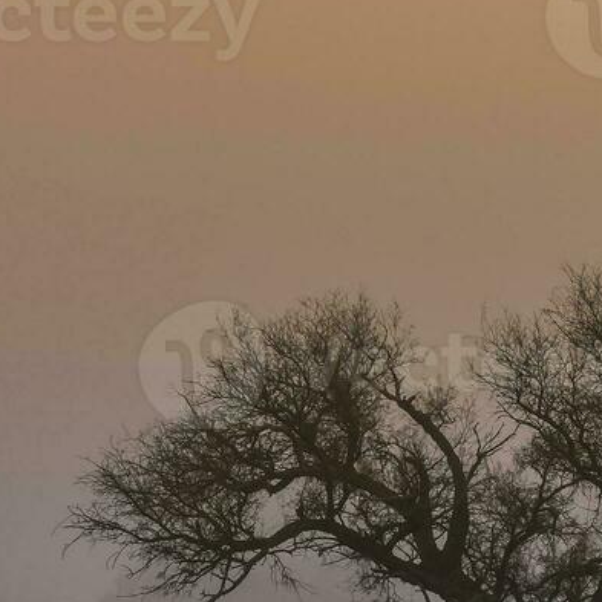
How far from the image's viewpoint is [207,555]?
3219 cm

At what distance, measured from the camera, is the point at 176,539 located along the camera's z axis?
3211 cm

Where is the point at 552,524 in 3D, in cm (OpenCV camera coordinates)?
(578, 515, 3274)

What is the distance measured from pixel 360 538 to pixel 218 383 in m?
4.67

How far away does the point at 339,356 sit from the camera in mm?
32365

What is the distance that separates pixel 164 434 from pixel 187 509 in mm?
1840

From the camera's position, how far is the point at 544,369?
32.4 m

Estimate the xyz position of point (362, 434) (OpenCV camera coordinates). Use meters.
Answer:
(1.37, 2.99, 32.09)

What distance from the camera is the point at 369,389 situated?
106 ft

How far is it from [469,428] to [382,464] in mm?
2182

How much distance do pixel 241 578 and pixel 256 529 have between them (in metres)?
1.31

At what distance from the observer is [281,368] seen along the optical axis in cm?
3197

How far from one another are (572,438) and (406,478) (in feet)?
12.6

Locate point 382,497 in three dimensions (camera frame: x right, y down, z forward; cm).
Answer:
(180, 435, 3167)

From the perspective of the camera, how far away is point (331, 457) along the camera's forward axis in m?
31.9

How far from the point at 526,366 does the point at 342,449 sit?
457cm

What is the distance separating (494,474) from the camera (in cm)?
3333

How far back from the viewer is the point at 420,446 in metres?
32.3
